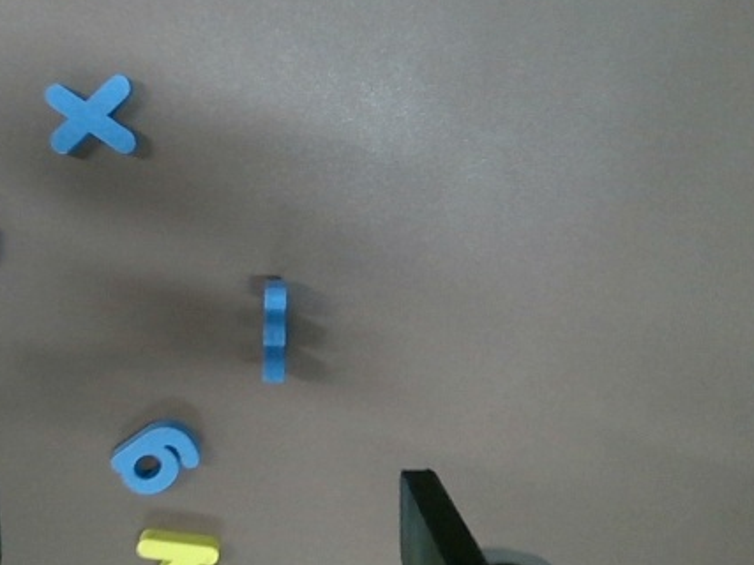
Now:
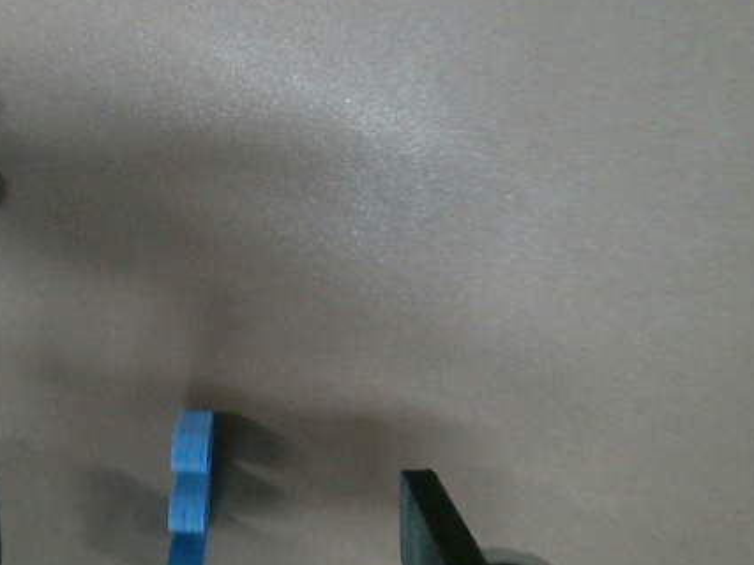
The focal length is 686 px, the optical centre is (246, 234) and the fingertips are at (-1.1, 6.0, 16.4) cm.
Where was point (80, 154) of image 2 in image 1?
[198, 124]
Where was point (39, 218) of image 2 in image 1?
[175, 164]
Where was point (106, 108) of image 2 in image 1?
[213, 95]
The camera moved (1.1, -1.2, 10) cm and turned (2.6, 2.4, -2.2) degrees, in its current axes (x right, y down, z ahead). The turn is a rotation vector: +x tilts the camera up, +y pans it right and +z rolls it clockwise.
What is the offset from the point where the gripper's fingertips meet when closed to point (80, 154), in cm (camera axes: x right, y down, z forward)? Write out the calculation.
Same point in image 1: (198, 124)
Lens distortion: small
With the camera's turn undone = (198, 124) rotated by (-2.6, -2.4, 2.2) degrees = (173, 153)
Shift in x = 173 − 80 = 93 px
Pixels from centre = 173 − 246 = -73 px
Depth = (focal length × move right − pixels from centre × move ahead) ÷ shift = (686 × 1.1 − (-73) × 10) ÷ 93 = (754.6 − (-730)) ÷ 93 = 1484.6 ÷ 93 = 16.0 cm
Right of the camera = (x − centre x) × depth ÷ focal length = (80 − 246) × 16.0 ÷ 686 = -3.9 cm
Down from the camera = (y − centre y) × depth ÷ focal length = (154 − 234) × 16.0 ÷ 686 = -1.9 cm
From the fingertips = (right, down, depth) − fingertips = (-3.9, -1.9, 16.0) − (-1.1, 6.0, 16.4) = (-2.8, -7.9, -0.4) cm
Would the fingertips close on that exact spot? no
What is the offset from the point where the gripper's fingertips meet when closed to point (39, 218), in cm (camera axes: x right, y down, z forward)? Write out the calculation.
Same point in image 1: (175, 164)
Lens distortion: small
With the camera's turn undone = (175, 164) rotated by (-2.6, -2.4, 2.2) degrees = (148, 192)
Shift in x = 148 − 39 = 109 px
Pixels from centre = 148 − 246 = -98 px
Depth = (focal length × move right − pixels from centre × move ahead) ÷ shift = (686 × 1.1 − (-98) × 10) ÷ 109 = (754.6 − (-980)) ÷ 109 = 1734.6 ÷ 109 = 15.9 cm
Right of the camera = (x − centre x) × depth ÷ focal length = (39 − 246) × 15.9 ÷ 686 = -4.8 cm
Down from the camera = (y − centre y) × depth ÷ focal length = (218 − 234) × 15.9 ÷ 686 = -0.4 cm
From the fingertips = (right, down, depth) − fingertips = (-4.8, -0.4, 15.9) − (-1.1, 6.0, 16.4) = (-3.7, -6.4, -0.5) cm
Would the fingertips close on that exact spot? no
